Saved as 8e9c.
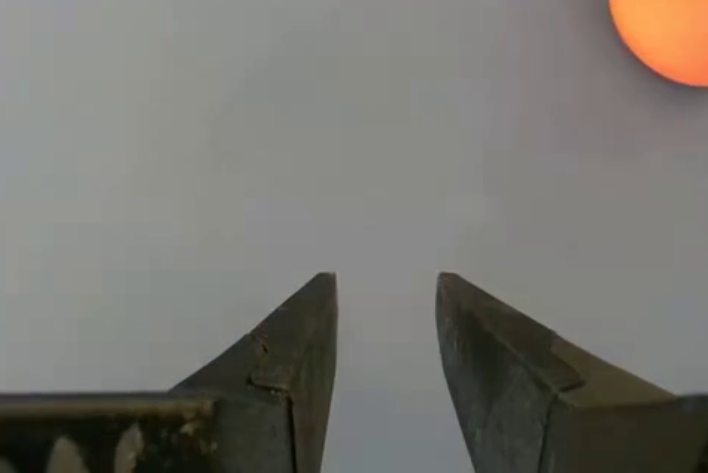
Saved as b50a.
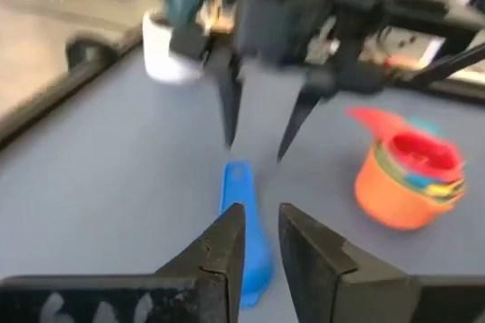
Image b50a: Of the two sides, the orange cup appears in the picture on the right.
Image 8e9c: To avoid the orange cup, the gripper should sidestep left.
